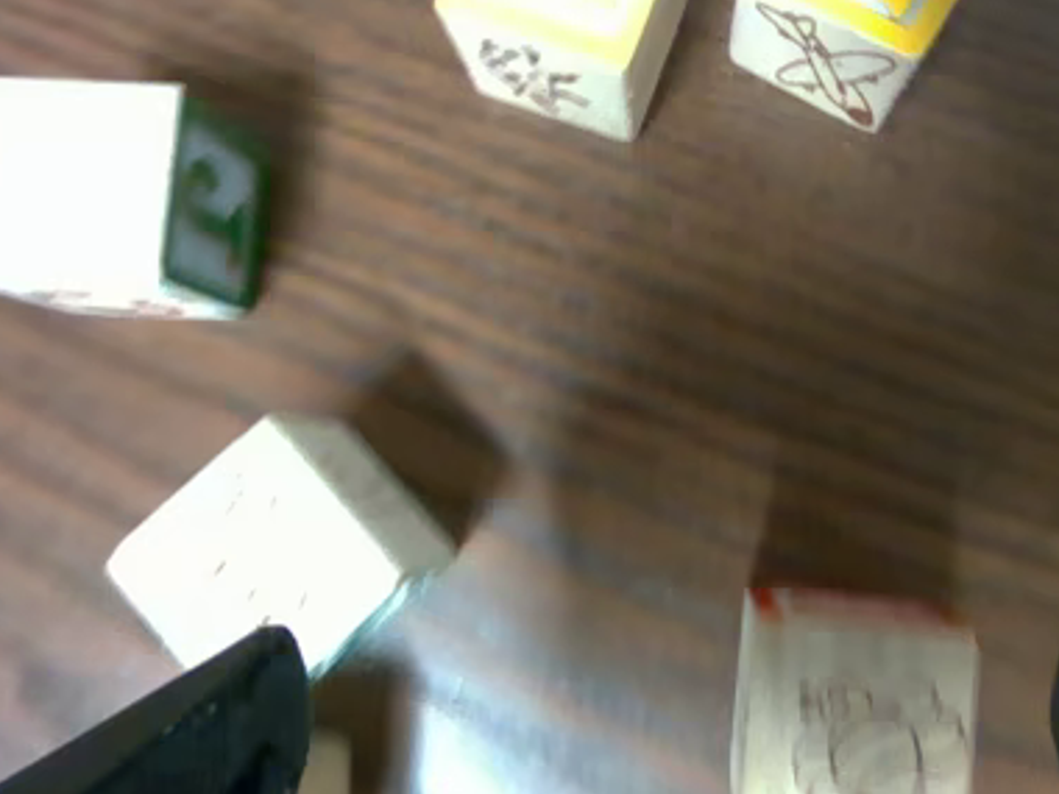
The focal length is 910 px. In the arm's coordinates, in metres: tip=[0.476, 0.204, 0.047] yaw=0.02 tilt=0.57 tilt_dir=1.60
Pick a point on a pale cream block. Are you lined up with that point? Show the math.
Pale cream block: at (859, 667)
Spot straight below the gripper: (665, 630)
Error right in the image ≈ 0.027 m
Error up in the image ≈ -0.001 m
Image right, in the arm's axes = (cos(yaw), sin(yaw)) = (cos(0.02), sin(0.02)) = (1.000, 0.020)
Image up, in the arm's axes = (-sin(yaw), cos(yaw)) = (-0.020, 1.000)
Move = error right × image right + error up × image up = 0.027 × (1.000, 0.020) + (-0.001) × (-0.020, 1.000) = (0.027, 0.000) m
Goal = tip + move = (0.476, 0.204) + (0.027, 0.000) = (0.503, 0.204) m
Distance to move = √(0.027² + 0.000²) = 0.027 m
Lined up (within 0.02 m)? 0.027 ≥ 0.02, so no
